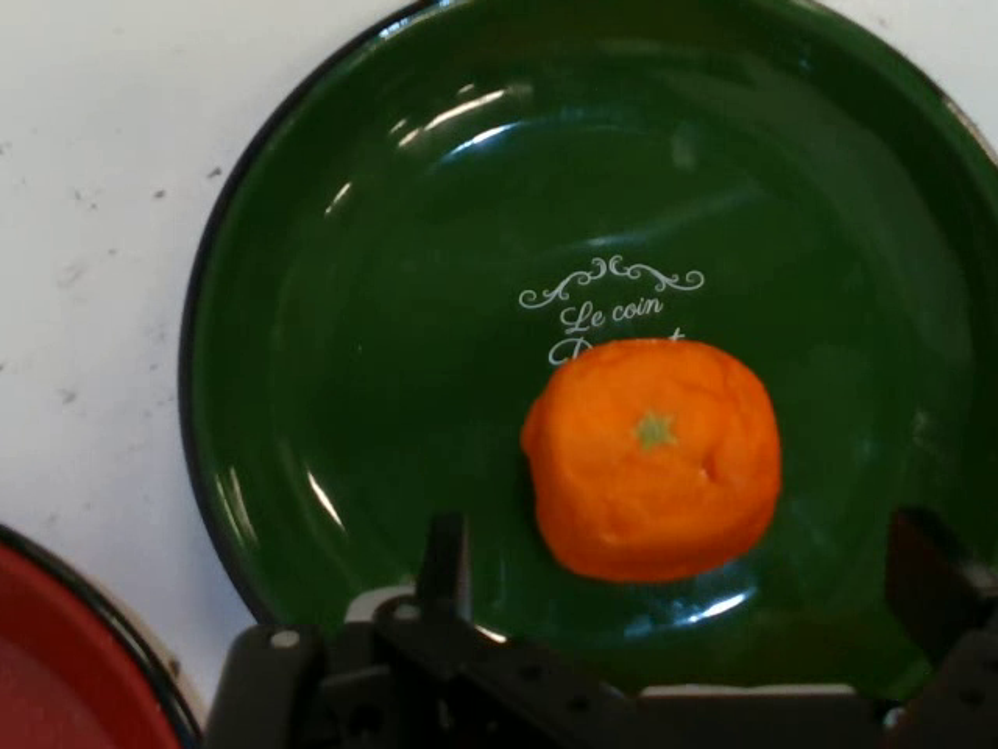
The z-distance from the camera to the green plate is 28.1 cm.
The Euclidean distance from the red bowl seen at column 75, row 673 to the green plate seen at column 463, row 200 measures 16.3 cm.
